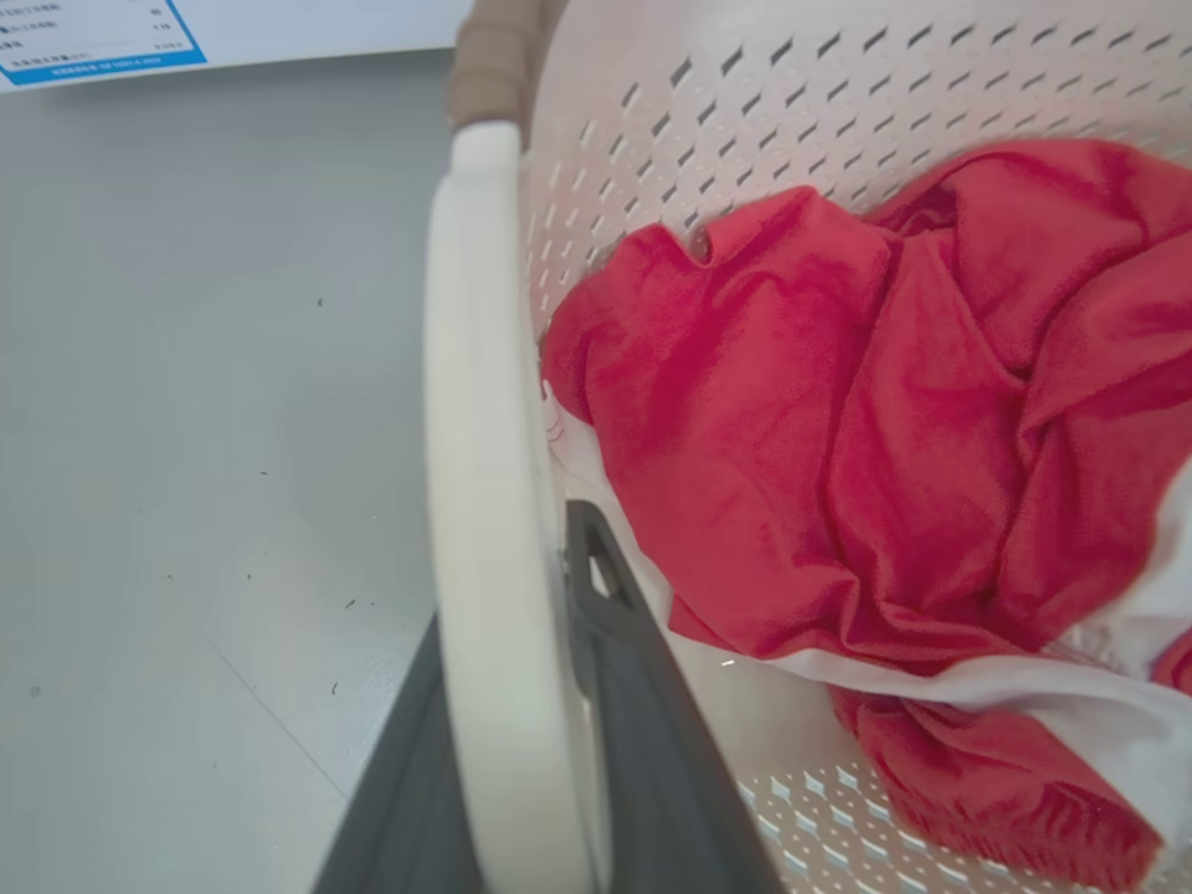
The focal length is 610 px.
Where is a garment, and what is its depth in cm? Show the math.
Location: (921, 401)
Endpoints: (852, 732), (975, 151)
Size in pixels = sqrt((975 - 852)^2 + (732 - 151)^2) = 594 px
Physical size: about 19.0 cm
Distance from the camera = focal length * physical size / size in pixels = 610 * 19.0 / 594 = 19.5 cm
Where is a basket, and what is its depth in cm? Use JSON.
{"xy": [718, 103], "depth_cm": 15.4}
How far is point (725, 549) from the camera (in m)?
0.207
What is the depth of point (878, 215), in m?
0.202
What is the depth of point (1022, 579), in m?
0.177
